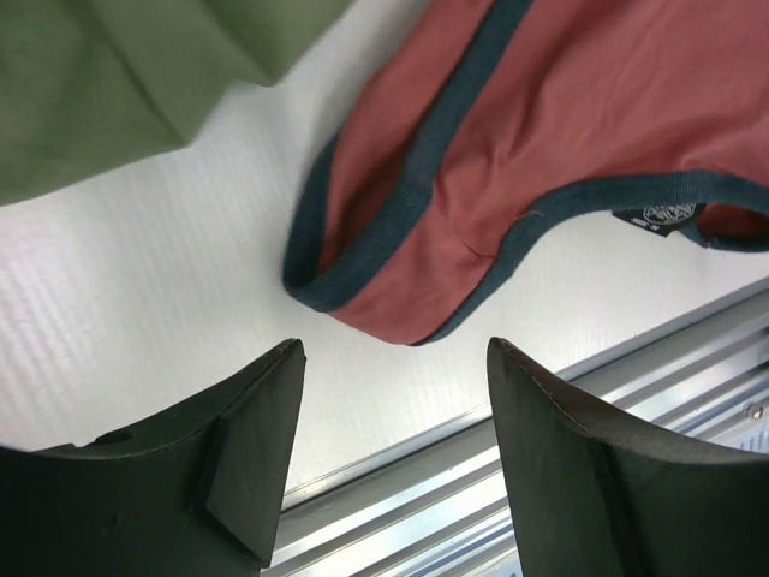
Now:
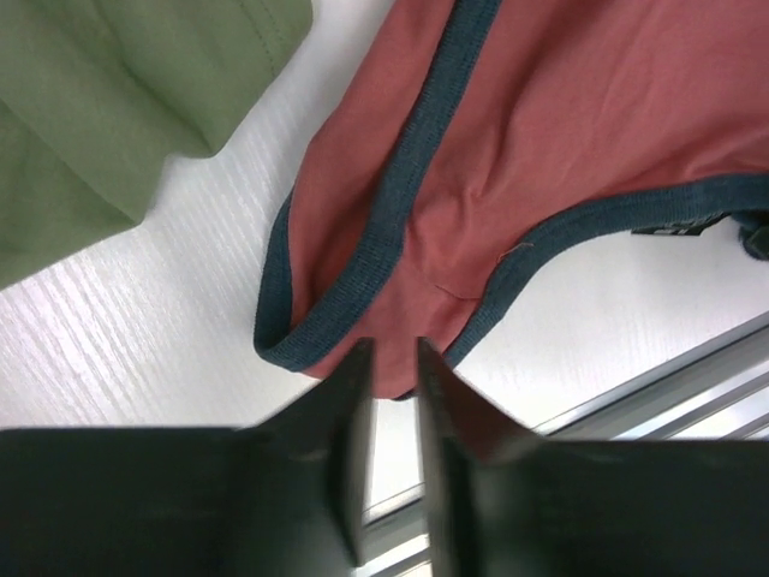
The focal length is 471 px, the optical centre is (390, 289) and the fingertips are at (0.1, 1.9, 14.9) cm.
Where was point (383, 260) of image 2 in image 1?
[415, 206]
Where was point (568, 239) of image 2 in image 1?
[570, 211]
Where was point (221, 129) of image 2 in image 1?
[283, 59]
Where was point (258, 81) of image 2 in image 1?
[324, 16]
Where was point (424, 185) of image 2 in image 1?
[453, 144]
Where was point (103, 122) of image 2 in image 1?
[186, 27]
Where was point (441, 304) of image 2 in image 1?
[462, 257]
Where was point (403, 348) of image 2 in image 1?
[424, 294]
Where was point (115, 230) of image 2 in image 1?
[163, 148]
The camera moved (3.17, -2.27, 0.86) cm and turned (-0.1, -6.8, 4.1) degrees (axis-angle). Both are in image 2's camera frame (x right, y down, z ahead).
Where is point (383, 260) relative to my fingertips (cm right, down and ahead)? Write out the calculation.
Match in image 1: (415, 206)
Lens distortion: small
Without the rotation = (415, 206) rotated by (0.1, 6.8, -4.1) degrees = (465, 200)
Shift in x = 465 - 383 = 82 px
Pixels from centre = 465 - 390 = 75 px
Depth = (focal length * move right - pixels from centre * move ahead) / shift = (471 * 3.17 - 75 * 0.86) / 82 = (1493.07 - 64.5) / 82 = 1428.57 / 82 = 17.4 cm
Right of the camera = (x - centre x) * depth / focal length = (383 - 390) * 17.4 / 471 = -0.3 cm
Down from the camera = (y - centre y) * depth / focal length = (260 - 289) * 17.4 / 471 = -1.1 cm
From the fingertips = (right, down, depth) - fingertips = (-0.3, -1.1, 17.4) - (0.1, 1.9, 14.9) = (-0.4, -3.0, 2.5) cm
Between the fingers? no
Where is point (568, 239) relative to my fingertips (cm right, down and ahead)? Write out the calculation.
Match in image 1: (570, 211)
Lens distortion: small
Without the rotation = (570, 211) rotated by (0.1, 6.8, -4.1) degrees = (631, 190)
Shift in x = 631 - 568 = 63 px
Pixels from centre = 631 - 390 = 241 px
Depth = (focal length * move right - pixels from centre * move ahead) / shift = (471 * 3.17 - 241 * 0.86) / 63 = (1493.07 - 207.26) / 63 = 1285.81 / 63 = 20.4 cm
Right of the camera = (x - centre x) * depth / focal length = (568 - 390) * 20.4 / 471 = 7.7 cm
Down from the camera = (y - centre y) * depth / focal length = (239 - 289) * 20.4 / 471 = -2.2 cm
From the fingertips = (right, down, depth) - fingertips = (7.7, -2.2, 20.4) - (0.1, 1.9, 14.9) = (7.6, -4.1, 5.5) cm
Between the fingers? no
